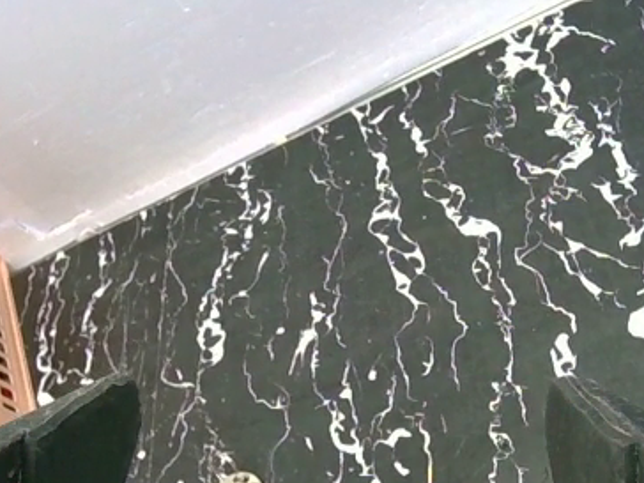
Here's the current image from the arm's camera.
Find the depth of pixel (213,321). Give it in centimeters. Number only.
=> 54.8
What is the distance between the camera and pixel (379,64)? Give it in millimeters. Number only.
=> 609
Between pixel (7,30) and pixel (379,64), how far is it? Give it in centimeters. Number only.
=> 29.7
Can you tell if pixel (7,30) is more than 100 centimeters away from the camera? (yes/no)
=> No
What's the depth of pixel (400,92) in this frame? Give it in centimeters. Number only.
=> 58.9
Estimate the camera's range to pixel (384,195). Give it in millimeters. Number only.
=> 530
